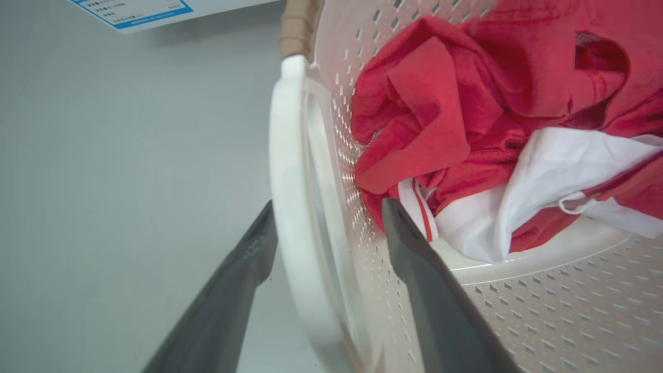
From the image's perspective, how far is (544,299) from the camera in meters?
0.17

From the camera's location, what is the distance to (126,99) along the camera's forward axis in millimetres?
231

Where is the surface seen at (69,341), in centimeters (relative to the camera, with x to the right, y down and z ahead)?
(-28.4, 15.3, 24.7)

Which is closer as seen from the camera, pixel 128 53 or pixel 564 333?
pixel 564 333

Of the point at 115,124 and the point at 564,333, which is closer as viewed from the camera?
the point at 564,333

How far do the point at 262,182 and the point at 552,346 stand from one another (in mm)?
243

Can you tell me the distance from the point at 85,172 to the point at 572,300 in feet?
1.41

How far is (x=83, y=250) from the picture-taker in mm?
241

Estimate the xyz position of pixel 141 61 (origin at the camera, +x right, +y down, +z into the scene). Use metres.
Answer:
(-0.183, -0.131, 0.228)

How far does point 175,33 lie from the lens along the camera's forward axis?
22.6cm

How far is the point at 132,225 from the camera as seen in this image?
0.24 meters

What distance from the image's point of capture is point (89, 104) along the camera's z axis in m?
0.23

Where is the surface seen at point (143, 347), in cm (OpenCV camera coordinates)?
(-19.6, 15.4, 24.6)

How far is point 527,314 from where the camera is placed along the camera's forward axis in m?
0.17

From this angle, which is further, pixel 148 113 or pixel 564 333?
pixel 148 113

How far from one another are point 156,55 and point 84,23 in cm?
8.6

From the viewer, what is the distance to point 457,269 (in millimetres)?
199

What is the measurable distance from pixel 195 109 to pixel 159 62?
57mm

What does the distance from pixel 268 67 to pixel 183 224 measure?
0.558 feet

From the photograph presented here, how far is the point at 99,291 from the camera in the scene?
24.4cm

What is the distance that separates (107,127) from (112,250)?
12.2 cm
